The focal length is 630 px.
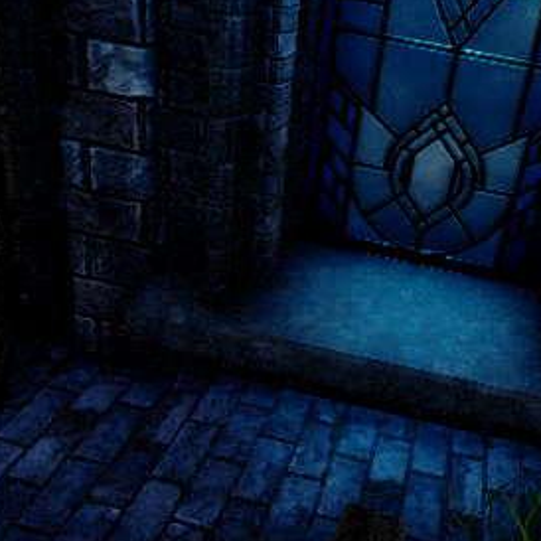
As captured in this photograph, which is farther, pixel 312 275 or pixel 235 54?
pixel 312 275

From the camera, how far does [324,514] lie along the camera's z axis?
9.28 feet

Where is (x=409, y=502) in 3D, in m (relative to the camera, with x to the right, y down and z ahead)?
(0.65, 1.06, 2.88)

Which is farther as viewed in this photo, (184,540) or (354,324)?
(354,324)

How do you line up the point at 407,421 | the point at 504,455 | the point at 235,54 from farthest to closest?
the point at 407,421
the point at 504,455
the point at 235,54

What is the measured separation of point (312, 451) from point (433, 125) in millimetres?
1702

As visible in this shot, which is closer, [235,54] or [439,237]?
[235,54]

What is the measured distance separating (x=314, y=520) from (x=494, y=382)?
98 centimetres

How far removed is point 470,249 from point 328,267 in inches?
29.9

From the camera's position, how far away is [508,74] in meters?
2.75

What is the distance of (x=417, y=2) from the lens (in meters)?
2.76

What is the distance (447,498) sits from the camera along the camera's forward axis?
2897 millimetres

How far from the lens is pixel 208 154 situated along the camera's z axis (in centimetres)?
271

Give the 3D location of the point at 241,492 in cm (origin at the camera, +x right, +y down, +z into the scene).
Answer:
(-10, 98, 294)

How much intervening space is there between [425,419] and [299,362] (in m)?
0.89

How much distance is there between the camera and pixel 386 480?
9.81 ft

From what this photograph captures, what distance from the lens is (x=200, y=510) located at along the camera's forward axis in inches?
112

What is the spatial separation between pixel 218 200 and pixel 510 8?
155 centimetres

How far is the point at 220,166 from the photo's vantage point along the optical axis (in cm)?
271

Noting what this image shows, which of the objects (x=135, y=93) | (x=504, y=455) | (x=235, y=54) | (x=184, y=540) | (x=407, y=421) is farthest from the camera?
(x=407, y=421)

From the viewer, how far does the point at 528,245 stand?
3096 mm

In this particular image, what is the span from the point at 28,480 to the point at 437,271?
2113 mm

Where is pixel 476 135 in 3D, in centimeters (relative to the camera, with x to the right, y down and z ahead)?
(101, -66, 293)
